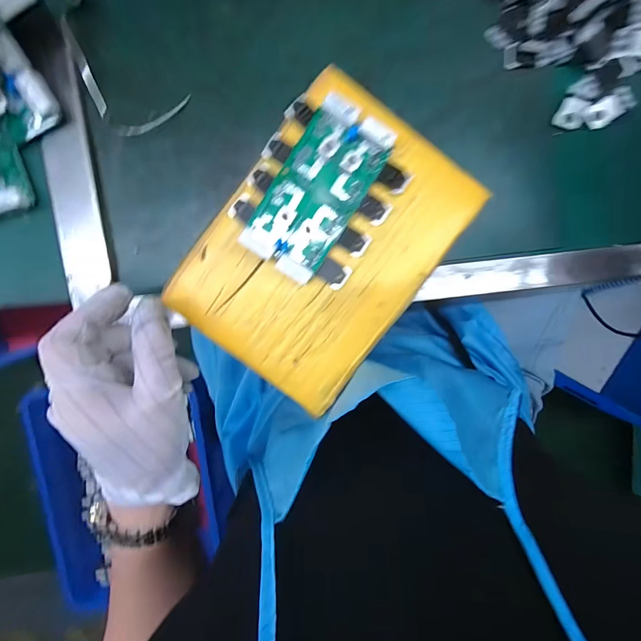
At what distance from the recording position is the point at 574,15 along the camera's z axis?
0.21 m

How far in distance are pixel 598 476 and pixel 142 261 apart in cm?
113.2

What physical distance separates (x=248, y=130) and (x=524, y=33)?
20.0cm

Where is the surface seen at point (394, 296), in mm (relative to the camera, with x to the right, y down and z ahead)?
(52, -17, 236)

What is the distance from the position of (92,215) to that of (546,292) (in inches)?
18.71

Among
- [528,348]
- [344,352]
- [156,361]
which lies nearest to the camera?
[156,361]

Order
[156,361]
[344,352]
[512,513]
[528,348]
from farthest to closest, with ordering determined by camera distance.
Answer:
[528,348] → [344,352] → [156,361] → [512,513]

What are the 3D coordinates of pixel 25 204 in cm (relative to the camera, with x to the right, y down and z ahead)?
(-20.0, -7.9, 24.8)

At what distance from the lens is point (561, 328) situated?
423 millimetres

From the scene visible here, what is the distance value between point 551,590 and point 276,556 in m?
0.12

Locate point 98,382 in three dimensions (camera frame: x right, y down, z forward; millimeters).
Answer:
(-125, 35, 205)

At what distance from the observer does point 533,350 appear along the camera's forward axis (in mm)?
423

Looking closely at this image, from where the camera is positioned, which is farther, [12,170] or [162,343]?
[12,170]

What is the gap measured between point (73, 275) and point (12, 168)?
79 millimetres

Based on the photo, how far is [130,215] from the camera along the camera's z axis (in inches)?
10.10

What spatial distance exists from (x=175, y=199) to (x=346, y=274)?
138mm

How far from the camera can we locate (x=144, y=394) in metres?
0.21

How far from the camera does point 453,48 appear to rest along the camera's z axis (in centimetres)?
23.5

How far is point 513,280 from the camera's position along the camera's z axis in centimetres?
24.8

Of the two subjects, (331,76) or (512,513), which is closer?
(512,513)

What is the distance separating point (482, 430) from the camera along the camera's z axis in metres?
0.21

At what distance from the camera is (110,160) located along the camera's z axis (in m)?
0.25
